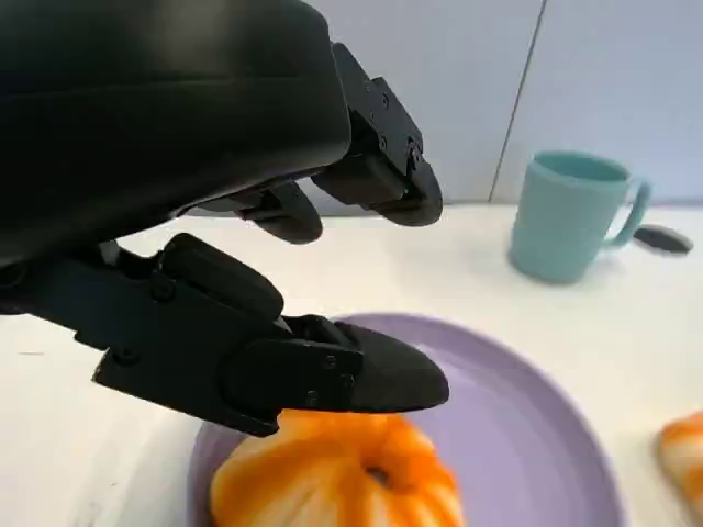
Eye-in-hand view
To grasp the mug, the gripper must open about 9.9 centimetres.
Seen from the camera, the plate lies at a depth of 22.8 centimetres.
Comparing the bread with the mug, the nearer to the camera is the bread.
